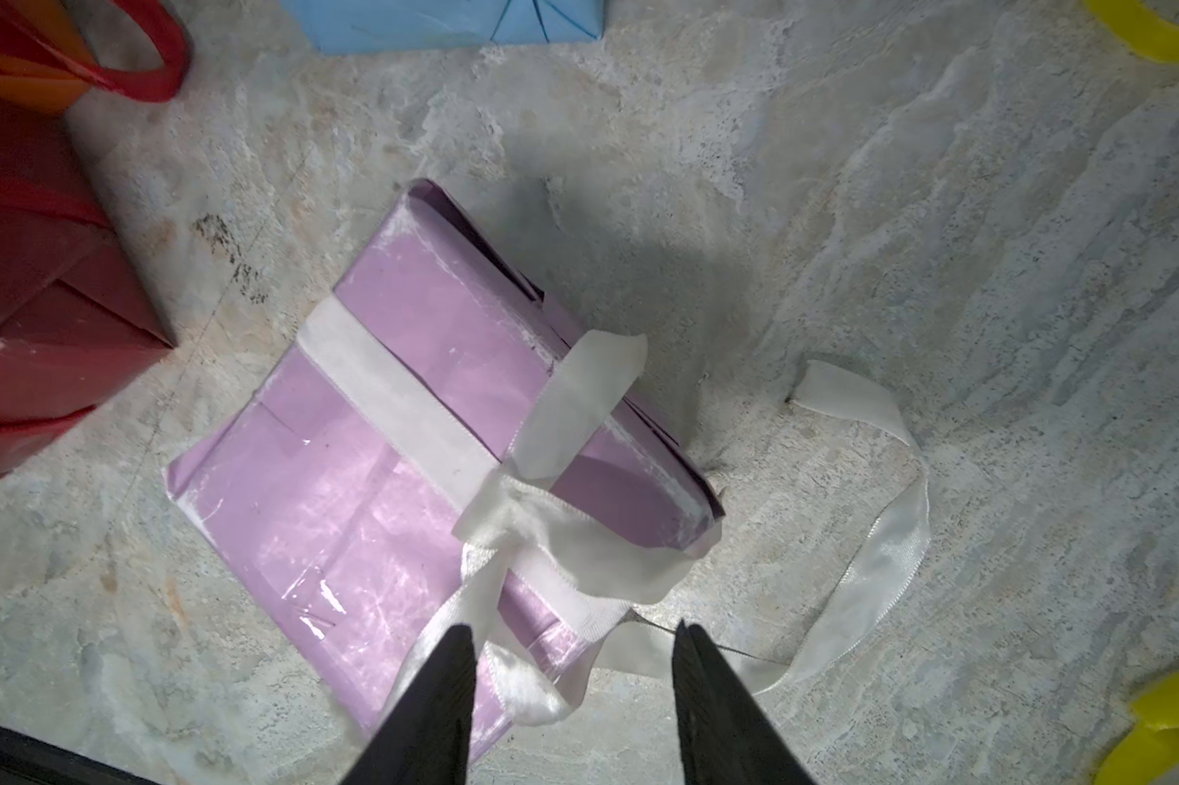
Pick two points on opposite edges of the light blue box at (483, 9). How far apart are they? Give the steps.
True size ≈ 14.0 cm
Edge pixels: (287, 9), (603, 9)
Size in pixels = 603 - 287 = 316 px
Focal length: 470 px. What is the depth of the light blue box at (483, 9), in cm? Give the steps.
Depth = focal length * true size / size in pixels = 470 * 14.0 / 316 = 20.8 cm
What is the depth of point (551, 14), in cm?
20.4
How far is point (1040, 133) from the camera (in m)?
0.201
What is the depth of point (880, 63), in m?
0.209
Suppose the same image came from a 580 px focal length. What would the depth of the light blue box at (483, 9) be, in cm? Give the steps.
Depth = focal length * true size / size in pixels = 580 * 14.0 / 316 = 25.7 cm
